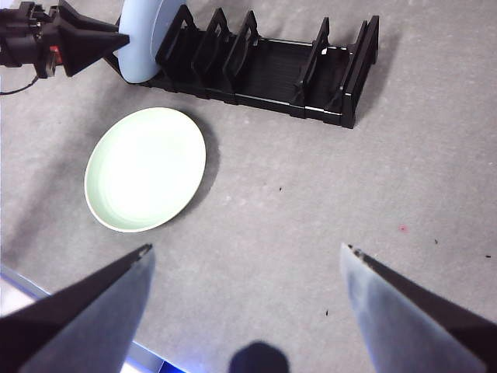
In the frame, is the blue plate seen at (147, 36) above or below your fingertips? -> above
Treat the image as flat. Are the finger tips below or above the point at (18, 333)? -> above
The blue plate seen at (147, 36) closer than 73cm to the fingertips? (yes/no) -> yes
